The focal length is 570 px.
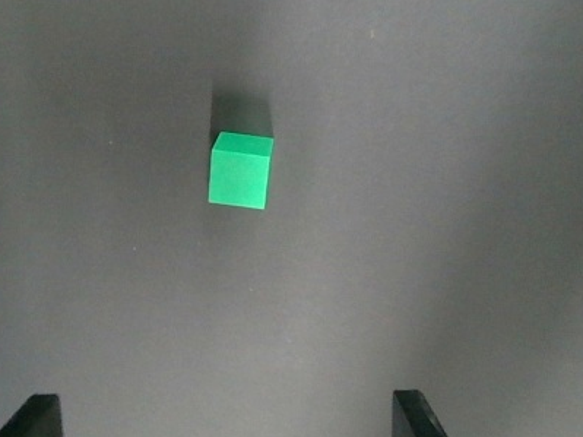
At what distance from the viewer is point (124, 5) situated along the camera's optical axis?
0.332 m

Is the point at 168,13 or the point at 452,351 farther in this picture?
the point at 452,351

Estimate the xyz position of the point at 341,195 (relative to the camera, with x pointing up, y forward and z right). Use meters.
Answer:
(0.016, 0.385, 0.033)

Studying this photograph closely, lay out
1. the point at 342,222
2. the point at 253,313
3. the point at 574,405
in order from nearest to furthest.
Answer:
1. the point at 342,222
2. the point at 253,313
3. the point at 574,405

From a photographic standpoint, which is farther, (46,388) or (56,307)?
(46,388)

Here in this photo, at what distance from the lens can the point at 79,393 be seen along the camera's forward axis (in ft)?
1.557

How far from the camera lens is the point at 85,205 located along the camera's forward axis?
0.394 metres

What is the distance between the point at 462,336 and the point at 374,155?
6.40 inches

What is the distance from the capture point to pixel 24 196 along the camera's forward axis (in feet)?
1.284

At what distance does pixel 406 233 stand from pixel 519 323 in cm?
11.6

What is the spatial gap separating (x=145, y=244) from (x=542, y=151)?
10.85 inches

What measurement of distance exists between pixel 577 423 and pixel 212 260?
0.325 meters

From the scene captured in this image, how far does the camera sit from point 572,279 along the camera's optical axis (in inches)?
16.08

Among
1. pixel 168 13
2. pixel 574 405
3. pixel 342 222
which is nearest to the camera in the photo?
pixel 168 13

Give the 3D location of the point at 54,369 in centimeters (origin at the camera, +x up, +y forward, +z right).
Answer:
(-12.6, 46.3, -19.8)

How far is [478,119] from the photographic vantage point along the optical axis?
1.175 feet

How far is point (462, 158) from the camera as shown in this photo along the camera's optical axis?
0.370 meters

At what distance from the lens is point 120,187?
1.270 ft

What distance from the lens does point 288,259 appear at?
1.339ft

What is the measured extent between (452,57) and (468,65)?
0.036 ft

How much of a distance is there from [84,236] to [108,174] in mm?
55

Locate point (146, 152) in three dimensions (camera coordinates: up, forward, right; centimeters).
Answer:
(4.4, 37.5, -9.7)

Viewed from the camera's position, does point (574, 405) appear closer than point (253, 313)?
No
